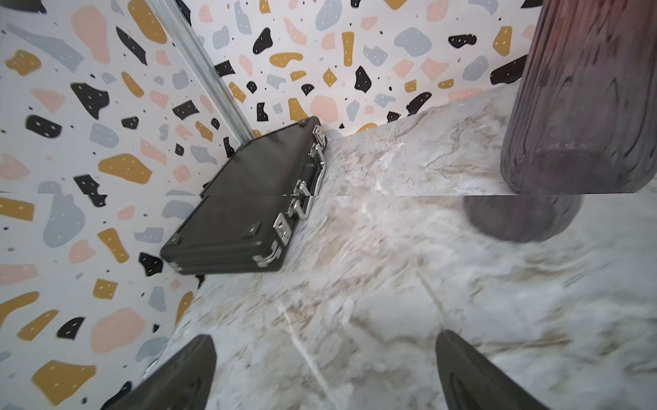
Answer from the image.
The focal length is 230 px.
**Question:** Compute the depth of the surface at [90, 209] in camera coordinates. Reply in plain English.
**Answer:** The surface at [90, 209] lies at roughly 12.0 in from the camera.

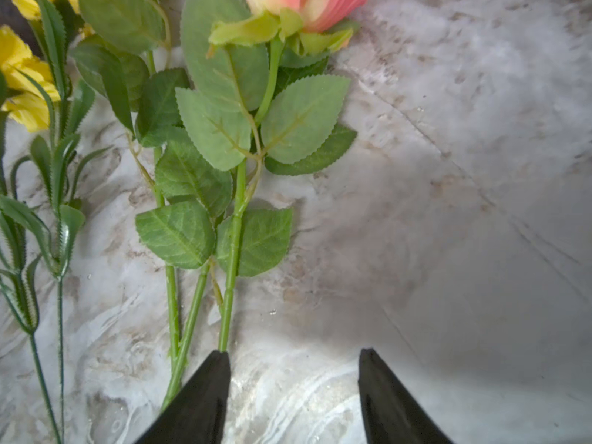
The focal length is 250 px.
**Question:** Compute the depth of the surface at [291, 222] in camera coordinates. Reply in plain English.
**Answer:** The surface at [291, 222] lies at roughly 5.6 in from the camera.

